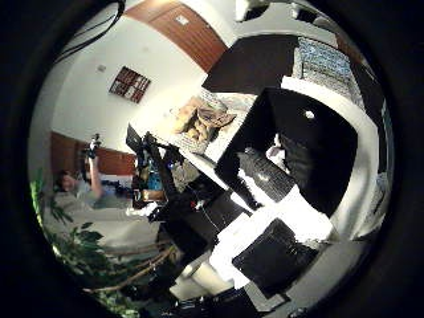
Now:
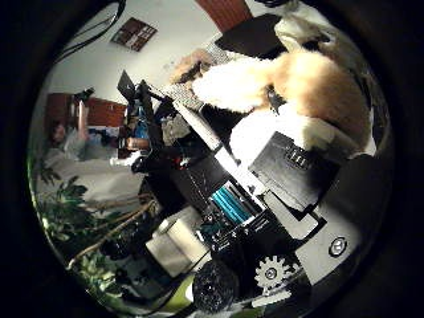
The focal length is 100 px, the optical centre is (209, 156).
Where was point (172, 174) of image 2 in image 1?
[188, 216]
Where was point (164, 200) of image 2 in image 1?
[184, 245]
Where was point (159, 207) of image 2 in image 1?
[180, 253]
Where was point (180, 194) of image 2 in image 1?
[200, 237]
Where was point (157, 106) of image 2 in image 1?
[164, 154]
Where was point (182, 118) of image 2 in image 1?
[190, 163]
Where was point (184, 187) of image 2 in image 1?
[203, 229]
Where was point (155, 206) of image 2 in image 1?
[175, 252]
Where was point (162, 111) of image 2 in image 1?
[170, 159]
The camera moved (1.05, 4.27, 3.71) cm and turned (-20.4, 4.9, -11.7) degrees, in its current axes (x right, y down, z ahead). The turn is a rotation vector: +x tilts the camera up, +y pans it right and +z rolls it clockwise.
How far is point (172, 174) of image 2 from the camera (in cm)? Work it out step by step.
In image 1: (188, 216)
Lens distortion: too large to triangulate
Depth by eye: about 169.2 cm
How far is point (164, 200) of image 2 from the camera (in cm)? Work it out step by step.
In image 1: (184, 245)
Lens distortion: too large to triangulate
Depth by eye: about 125.1 cm
